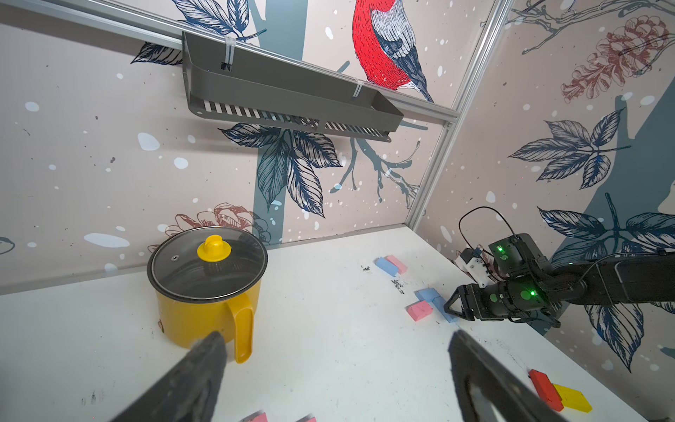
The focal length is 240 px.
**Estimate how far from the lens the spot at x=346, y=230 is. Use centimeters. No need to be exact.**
Around 83 cm.

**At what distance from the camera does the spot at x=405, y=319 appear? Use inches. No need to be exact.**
Around 21 in.

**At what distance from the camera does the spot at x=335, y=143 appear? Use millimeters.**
Around 653 mm.

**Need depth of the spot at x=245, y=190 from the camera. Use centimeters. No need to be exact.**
Around 57 cm.

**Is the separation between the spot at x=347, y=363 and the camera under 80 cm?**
Yes.

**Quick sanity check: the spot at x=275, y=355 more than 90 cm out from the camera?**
No.

